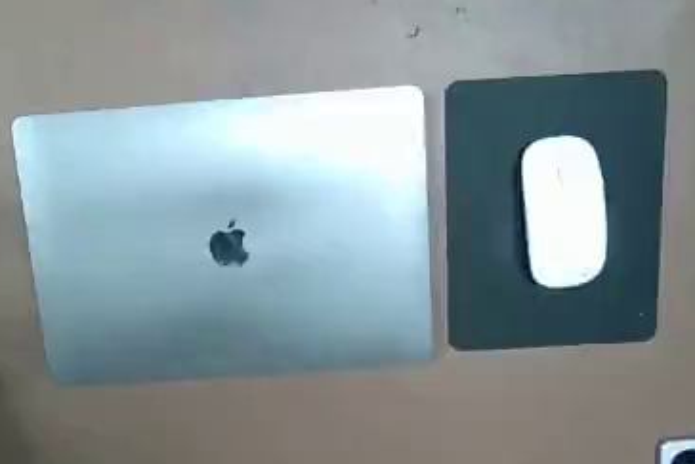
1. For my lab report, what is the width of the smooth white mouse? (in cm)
6.0 cm
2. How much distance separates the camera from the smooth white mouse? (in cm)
53.8 cm
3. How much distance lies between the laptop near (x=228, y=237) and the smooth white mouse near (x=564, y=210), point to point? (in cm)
25.0 cm
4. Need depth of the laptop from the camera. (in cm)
56.6 cm
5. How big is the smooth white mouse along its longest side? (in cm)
11.2 cm
